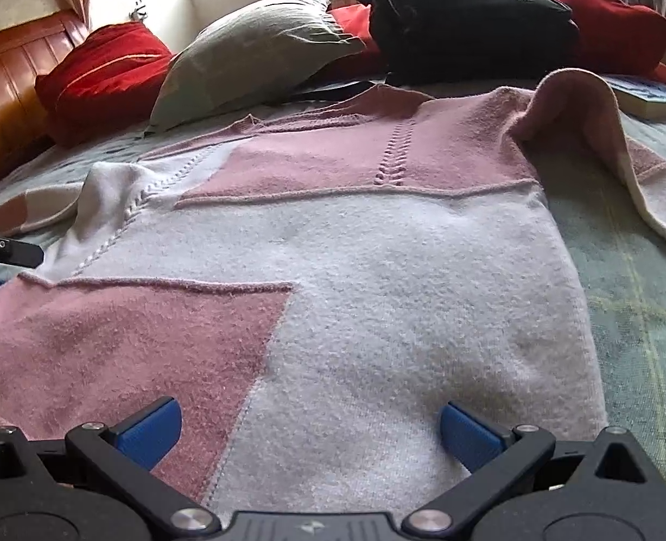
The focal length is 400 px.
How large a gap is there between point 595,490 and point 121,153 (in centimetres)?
77.5

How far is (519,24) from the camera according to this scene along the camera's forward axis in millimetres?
495

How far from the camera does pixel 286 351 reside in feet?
0.576

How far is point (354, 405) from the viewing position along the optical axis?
0.149 metres

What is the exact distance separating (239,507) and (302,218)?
0.192 metres

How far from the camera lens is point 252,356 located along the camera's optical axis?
0.177m

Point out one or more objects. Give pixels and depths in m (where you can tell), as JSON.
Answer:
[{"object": "black bag", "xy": [461, 12], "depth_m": 0.496}, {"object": "pale green bedspread", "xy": [663, 327]}, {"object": "grey pillow", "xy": [249, 50], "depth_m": 0.684}, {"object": "book", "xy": [658, 97]}]

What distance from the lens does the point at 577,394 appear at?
129 millimetres

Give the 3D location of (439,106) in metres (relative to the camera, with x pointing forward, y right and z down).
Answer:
(0.399, 0.115, -0.177)

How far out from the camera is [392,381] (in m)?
0.155

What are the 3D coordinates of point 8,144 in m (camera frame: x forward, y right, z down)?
(1.027, -1.120, -0.480)

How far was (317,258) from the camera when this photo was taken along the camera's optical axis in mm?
229

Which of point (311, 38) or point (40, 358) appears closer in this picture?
point (40, 358)

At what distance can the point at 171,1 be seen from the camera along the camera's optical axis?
6.562 feet

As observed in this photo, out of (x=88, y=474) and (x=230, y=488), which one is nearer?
(x=88, y=474)

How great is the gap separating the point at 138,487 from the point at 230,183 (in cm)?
30.2

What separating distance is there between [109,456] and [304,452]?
8.3 centimetres

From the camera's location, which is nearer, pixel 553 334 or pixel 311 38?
pixel 553 334
